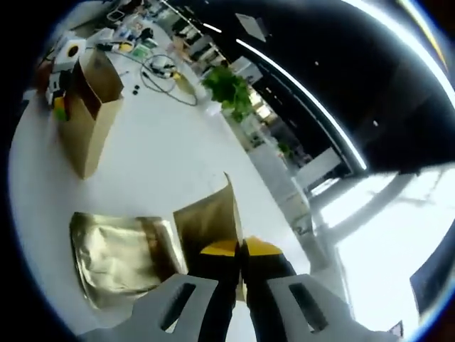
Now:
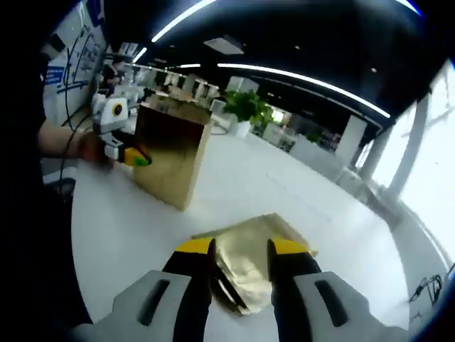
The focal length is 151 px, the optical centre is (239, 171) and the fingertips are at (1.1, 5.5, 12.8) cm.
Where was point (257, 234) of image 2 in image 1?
[131, 237]
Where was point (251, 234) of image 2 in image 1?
[125, 235]
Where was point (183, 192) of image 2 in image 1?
[83, 163]
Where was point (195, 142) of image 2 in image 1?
[93, 116]
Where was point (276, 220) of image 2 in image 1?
[158, 228]
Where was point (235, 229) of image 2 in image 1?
[109, 226]
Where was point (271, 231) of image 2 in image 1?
[146, 239]
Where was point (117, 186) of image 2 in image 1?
[46, 133]
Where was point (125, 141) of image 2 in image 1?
[62, 89]
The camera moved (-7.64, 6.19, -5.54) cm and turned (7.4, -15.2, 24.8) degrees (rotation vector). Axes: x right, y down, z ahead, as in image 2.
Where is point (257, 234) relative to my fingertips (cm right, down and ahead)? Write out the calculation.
In image 1: (131, 237)
Lens distortion: too large to triangulate
Depth ≈ 20.6 cm
Right of the camera ≈ 2.7 cm
Down from the camera ≈ 9.3 cm
From the fingertips = (right, down, depth) − fingertips = (2.7, 9.3, 20.6) − (1.1, 5.5, 12.8) = (1.6, 3.8, 7.8) cm
Would closing now pinch that exact spot? no
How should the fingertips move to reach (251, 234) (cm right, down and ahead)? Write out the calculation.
In image 1: (125, 235)
Lens distortion: too large to triangulate
Depth ≈ 20.2 cm
Right of the camera ≈ 1.7 cm
Down from the camera ≈ 9.1 cm
From the fingertips = (right, down, depth) − fingertips = (1.7, 9.1, 20.2) − (1.1, 5.5, 12.8) = (0.6, 3.6, 7.4) cm
Would closing now pinch that exact spot? no
